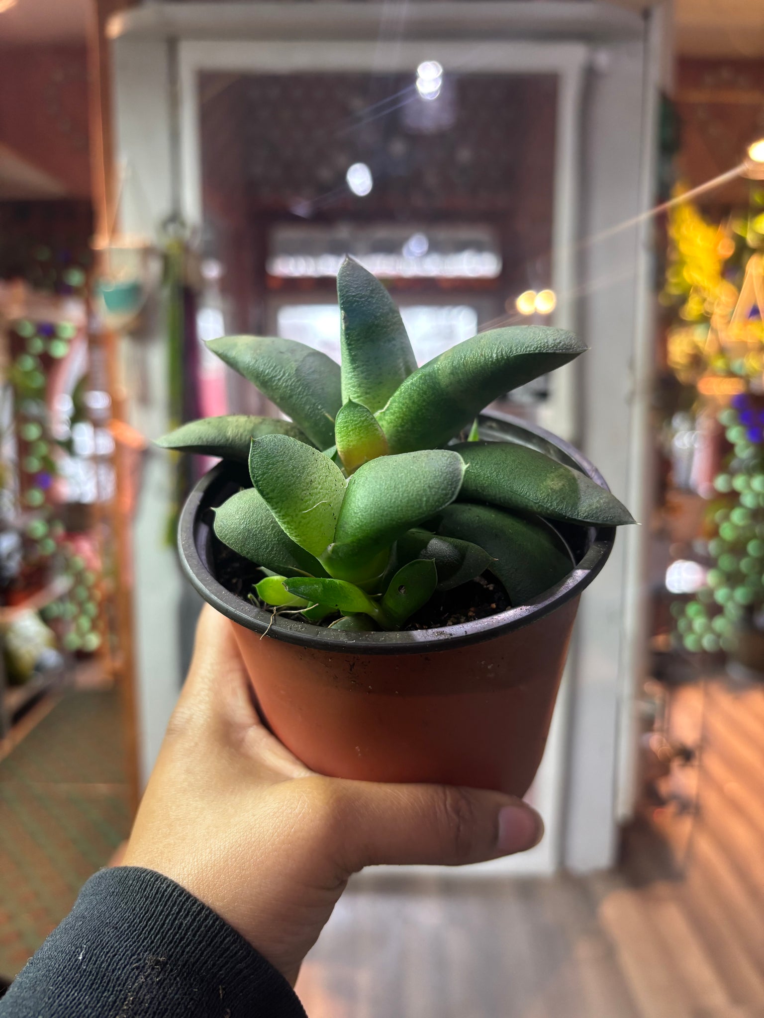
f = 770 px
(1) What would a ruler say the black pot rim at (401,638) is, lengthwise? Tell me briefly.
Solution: Around 4.0 in long.
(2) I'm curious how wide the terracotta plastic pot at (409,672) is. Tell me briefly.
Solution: Around 3.9 in across.
